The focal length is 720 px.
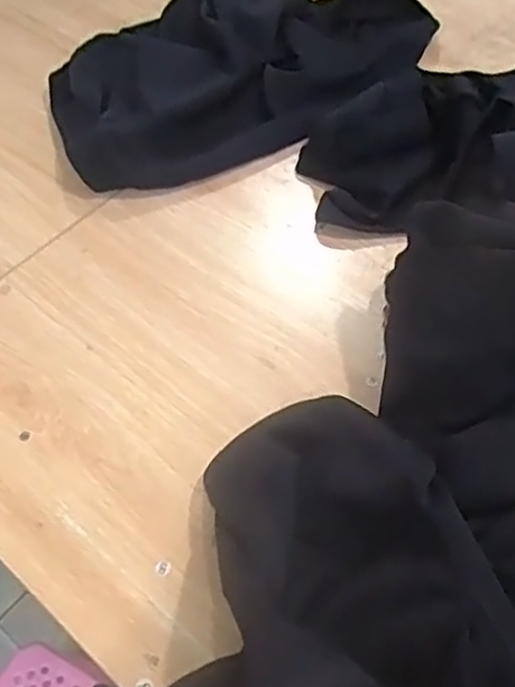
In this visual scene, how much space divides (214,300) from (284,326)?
0.219ft

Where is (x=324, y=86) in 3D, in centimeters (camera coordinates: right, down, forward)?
(6.8, -25.8, 72.6)

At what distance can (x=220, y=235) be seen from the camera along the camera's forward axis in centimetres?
66.1

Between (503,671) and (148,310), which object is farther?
(148,310)

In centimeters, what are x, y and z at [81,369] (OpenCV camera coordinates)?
(-14.3, 2.2, 58.5)

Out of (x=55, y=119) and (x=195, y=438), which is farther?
(x=55, y=119)

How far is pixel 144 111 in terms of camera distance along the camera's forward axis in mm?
693

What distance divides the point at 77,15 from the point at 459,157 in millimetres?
507

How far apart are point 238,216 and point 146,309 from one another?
13.2 cm

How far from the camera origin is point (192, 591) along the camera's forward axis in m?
0.48

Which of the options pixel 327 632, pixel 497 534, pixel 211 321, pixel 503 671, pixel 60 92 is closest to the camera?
pixel 503 671

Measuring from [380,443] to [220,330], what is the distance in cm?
19.6

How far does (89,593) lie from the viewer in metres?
0.48

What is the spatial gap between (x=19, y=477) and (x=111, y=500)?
2.87 inches

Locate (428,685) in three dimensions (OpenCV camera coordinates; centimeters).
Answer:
(9.2, 18.5, 38.6)

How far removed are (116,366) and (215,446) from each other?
11.0 centimetres

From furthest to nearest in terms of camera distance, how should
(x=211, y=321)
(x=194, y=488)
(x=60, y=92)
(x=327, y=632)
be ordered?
(x=60, y=92)
(x=211, y=321)
(x=194, y=488)
(x=327, y=632)

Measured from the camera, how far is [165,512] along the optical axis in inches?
20.22

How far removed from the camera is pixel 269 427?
52.4 cm

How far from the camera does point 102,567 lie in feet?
1.62

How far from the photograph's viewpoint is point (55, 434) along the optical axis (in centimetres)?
55.3

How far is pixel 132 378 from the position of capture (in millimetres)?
576

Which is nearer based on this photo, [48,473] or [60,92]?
[48,473]
